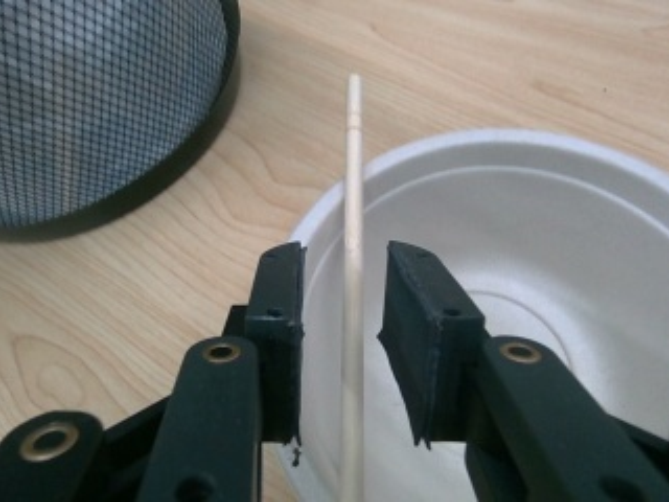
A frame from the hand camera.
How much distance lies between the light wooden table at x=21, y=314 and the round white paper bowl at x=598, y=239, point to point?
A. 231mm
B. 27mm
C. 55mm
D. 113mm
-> A
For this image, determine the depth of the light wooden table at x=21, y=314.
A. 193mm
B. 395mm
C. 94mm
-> A
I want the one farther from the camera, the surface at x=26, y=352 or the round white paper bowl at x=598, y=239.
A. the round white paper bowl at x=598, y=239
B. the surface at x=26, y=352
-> B
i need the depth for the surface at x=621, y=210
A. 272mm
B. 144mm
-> B
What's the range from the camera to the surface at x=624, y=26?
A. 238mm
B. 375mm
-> A
